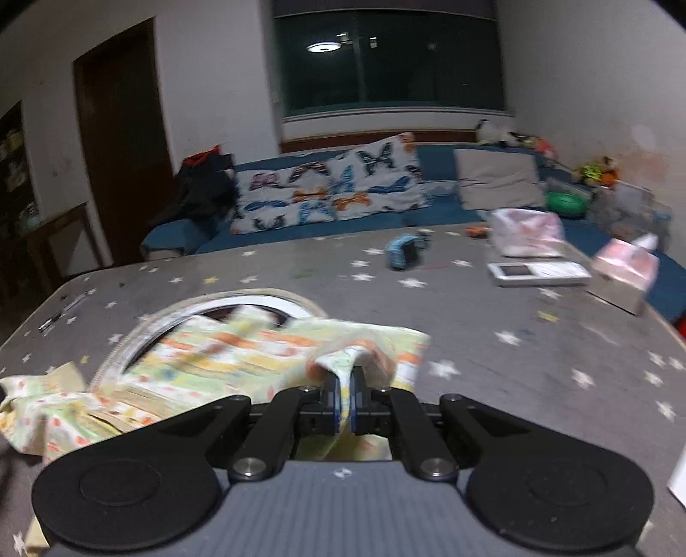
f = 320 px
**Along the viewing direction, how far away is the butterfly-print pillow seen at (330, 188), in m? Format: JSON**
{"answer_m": 1.8}

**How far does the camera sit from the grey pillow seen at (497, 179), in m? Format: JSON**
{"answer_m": 1.8}

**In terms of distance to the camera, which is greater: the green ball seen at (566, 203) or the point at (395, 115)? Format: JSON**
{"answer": "point at (395, 115)"}

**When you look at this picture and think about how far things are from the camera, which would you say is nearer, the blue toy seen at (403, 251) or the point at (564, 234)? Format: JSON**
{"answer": "blue toy seen at (403, 251)"}

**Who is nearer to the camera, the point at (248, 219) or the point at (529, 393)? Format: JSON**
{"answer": "point at (529, 393)"}

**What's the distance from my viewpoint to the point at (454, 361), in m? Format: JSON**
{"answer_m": 0.3}

